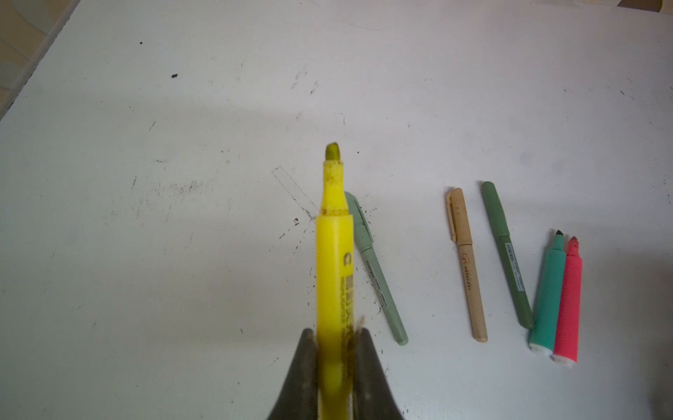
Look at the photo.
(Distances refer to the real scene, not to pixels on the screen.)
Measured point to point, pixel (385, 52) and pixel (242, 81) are 0.198m apart.
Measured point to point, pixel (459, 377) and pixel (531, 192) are 0.206m apart.
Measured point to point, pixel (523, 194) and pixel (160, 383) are 0.382m apart.
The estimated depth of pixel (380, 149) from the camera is 0.269m.
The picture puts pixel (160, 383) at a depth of 0.176m.
